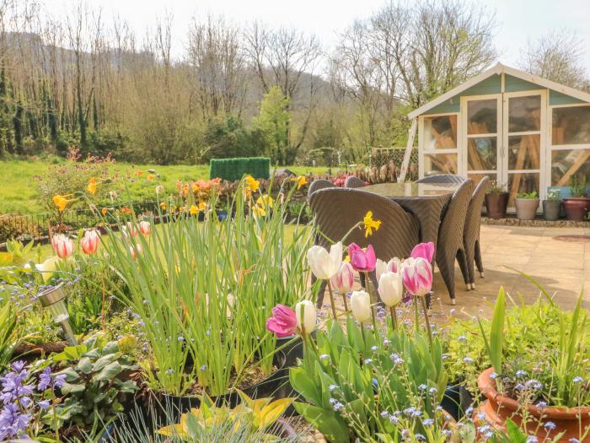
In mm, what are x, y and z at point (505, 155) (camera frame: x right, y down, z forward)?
(3612, -1129, 8539)

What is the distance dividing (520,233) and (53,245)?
6.64 meters

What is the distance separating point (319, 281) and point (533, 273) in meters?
3.84

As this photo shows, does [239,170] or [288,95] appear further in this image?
[288,95]

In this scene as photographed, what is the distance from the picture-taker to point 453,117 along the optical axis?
8.91 meters

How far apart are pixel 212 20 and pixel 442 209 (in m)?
23.3

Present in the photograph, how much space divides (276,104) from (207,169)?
25.4 feet

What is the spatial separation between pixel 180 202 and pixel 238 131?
17.9m

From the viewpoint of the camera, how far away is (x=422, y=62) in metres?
18.7

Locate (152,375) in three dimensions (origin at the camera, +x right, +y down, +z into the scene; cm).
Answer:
(-46, 50, 161)

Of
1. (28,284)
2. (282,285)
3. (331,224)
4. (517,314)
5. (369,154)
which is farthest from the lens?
(369,154)

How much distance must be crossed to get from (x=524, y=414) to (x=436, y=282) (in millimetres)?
3538

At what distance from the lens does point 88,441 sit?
1.12 m

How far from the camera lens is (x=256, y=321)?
68.4 inches

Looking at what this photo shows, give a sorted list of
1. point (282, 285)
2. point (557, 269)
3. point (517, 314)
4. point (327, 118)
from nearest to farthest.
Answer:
point (517, 314) < point (282, 285) < point (557, 269) < point (327, 118)

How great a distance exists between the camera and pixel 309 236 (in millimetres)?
1815

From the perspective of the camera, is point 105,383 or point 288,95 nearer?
point 105,383

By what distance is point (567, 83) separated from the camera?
21.7 metres

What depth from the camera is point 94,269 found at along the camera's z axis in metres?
2.49

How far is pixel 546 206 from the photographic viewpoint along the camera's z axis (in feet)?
26.5

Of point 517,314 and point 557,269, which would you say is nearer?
point 517,314

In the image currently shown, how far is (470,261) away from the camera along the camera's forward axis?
423 centimetres

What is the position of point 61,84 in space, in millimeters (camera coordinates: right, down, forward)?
(-8240, -4810, 17516)
